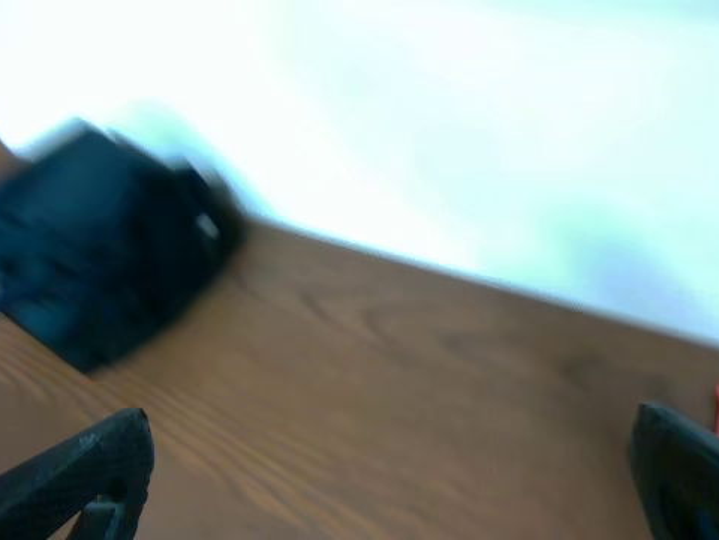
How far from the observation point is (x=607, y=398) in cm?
51.4

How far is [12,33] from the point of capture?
0.70 metres

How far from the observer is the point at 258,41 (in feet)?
1.72

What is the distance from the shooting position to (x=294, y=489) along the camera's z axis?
49.0cm

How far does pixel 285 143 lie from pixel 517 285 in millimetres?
346

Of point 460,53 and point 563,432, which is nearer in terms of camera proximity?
point 460,53

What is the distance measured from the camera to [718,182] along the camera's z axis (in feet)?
1.35

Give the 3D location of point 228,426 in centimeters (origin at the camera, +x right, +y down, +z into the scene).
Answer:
(-14.3, 17.2, 54.2)

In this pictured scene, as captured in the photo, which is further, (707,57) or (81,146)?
(81,146)

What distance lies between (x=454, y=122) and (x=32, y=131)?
770mm

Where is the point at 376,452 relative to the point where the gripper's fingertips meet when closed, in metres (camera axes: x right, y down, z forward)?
(0.013, 0.155, 0.411)

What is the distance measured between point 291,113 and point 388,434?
0.38 meters

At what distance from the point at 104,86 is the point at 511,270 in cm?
61.1

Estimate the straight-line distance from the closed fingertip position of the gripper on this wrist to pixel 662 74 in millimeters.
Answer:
412

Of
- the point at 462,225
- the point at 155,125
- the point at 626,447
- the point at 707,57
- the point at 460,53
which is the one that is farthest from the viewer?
the point at 155,125

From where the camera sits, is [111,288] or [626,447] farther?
[111,288]

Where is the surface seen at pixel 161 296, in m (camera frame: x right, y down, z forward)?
(-0.254, 0.034, 0.639)

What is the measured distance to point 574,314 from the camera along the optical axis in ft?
1.94

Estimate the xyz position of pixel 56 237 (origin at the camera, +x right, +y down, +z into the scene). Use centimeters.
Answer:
(-36.7, -3.9, 60.6)

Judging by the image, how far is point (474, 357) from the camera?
566mm

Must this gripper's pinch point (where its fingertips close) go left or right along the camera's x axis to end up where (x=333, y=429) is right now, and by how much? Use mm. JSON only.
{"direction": "left", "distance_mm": 33}

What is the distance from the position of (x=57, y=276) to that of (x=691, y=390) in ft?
2.41

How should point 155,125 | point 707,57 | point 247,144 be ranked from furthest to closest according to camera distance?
point 155,125 > point 247,144 > point 707,57

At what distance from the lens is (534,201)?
0.51 metres

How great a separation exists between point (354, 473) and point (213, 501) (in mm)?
142

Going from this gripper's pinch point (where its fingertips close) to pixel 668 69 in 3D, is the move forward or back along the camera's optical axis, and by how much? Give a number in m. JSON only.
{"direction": "forward", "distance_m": 0.274}

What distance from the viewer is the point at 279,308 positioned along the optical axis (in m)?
0.65
